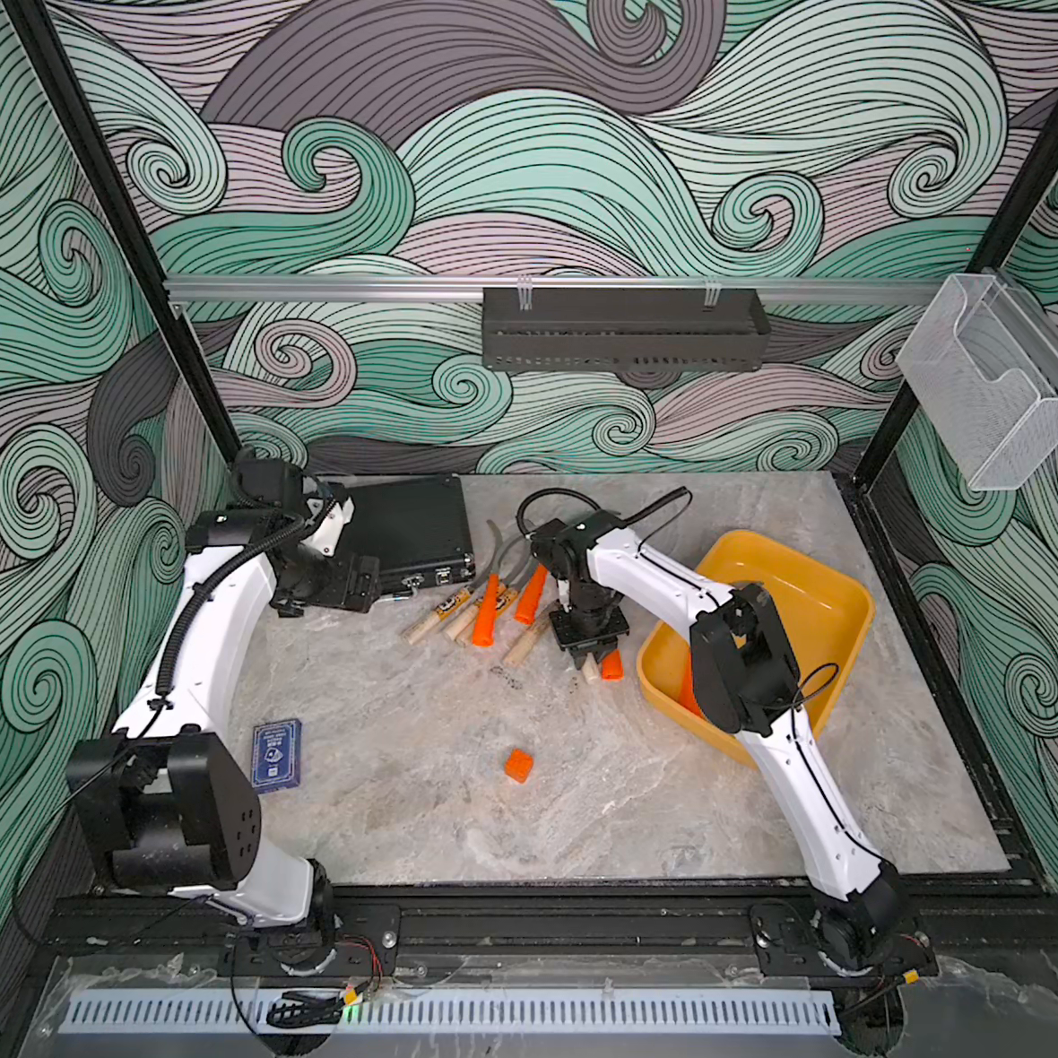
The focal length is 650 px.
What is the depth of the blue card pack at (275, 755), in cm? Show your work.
True size ~ 10.0 cm
Endpoints: (275, 717), (275, 793)
Size in pixels = 793 - 717 = 76 px
Distance = focal length * true size / size in pixels = 650 * 10.0 / 76 = 85.5 cm
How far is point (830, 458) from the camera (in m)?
1.253
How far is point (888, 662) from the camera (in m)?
0.993
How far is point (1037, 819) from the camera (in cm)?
86.2
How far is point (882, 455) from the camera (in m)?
1.207
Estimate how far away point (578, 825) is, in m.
0.838
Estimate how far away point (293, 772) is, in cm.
86.1
